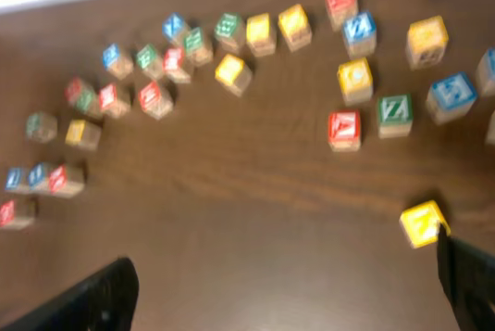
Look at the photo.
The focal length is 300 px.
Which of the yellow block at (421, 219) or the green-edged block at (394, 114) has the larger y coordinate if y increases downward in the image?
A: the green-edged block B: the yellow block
B
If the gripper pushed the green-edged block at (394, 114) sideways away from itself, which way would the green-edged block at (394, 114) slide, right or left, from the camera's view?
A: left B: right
B
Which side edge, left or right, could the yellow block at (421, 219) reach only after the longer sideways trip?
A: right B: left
B
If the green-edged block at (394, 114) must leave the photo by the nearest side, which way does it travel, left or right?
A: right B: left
A
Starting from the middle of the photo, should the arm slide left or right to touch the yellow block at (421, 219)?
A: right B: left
A
